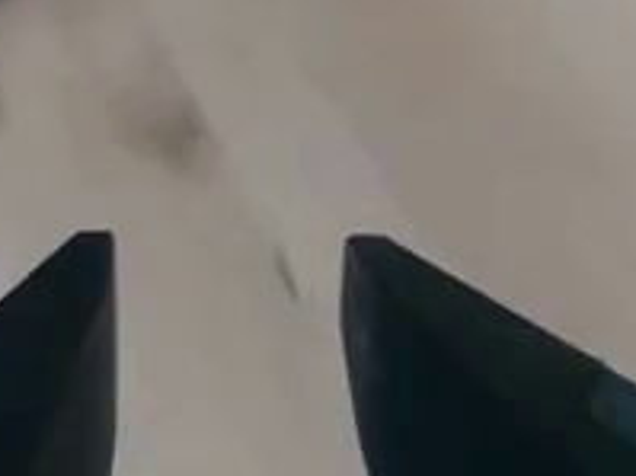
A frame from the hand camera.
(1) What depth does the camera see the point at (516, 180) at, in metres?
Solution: 0.367 metres
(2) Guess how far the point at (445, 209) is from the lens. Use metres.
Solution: 0.377 metres
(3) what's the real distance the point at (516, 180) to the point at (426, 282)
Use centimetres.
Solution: 28.2 centimetres
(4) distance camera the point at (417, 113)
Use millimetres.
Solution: 395 millimetres
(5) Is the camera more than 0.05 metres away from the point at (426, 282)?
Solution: Yes
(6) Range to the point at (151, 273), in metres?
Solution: 0.436 metres
